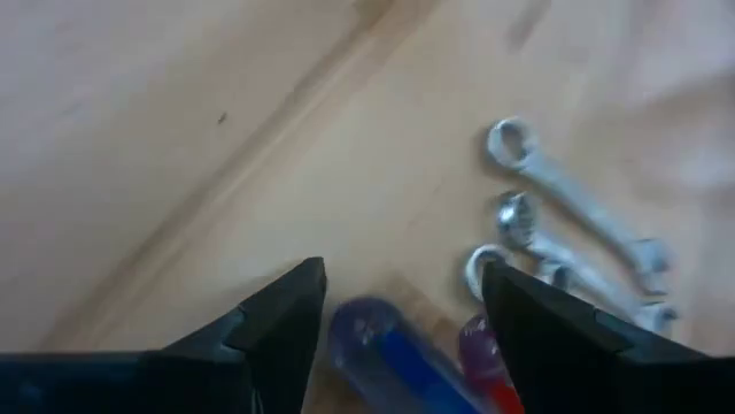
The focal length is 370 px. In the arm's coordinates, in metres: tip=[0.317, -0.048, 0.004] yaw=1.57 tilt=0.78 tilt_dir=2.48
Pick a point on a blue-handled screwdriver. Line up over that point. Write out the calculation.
Blue-handled screwdriver: at (373, 344)
Spot straight below the gripper: (384, 277)
Error right in the picture ≈ -0.012 m
Error up in the picture ≈ -0.019 m
Picture right, in the arm's axes = (cos(yaw), sin(yaw)) = (cos(1.57), sin(1.57)) = (0.001, 1.000)
Picture up, in the arm's axes = (-sin(yaw), cos(yaw)) = (-1.000, 0.001)
Move = error right · picture right + error up · picture up = -0.012 · (0.001, 1.000) + (-0.019) · (-1.000, 0.001) = (0.019, -0.012) m
New position = tip + move = (0.317, -0.048) + (0.019, -0.012) = (0.336, -0.060) m
Distance to move = √(0.019² + (-0.012)²) = 0.022 m
Lined up before the move (within 0.02 m)? 0.022 ≥ 0.02, so no
